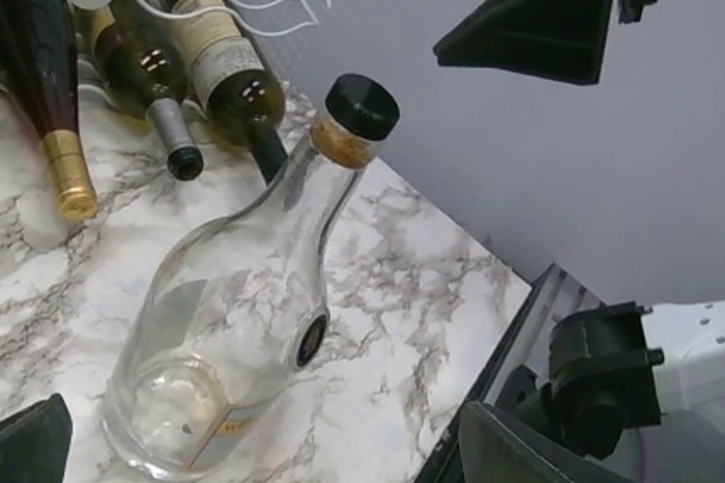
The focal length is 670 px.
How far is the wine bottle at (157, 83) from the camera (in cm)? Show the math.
True size ≈ 6.8 cm
Edge pixels: (113, 104), (185, 70)
Apparent size = sqrt((185 - 113)^2 + (104 - 70)^2) = 80 px
Depth = focal length * true size / apparent size = 670 * 6.8 / 80 = 57.0 cm
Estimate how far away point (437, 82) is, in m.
0.741
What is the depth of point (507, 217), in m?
0.778
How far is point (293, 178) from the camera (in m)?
0.275
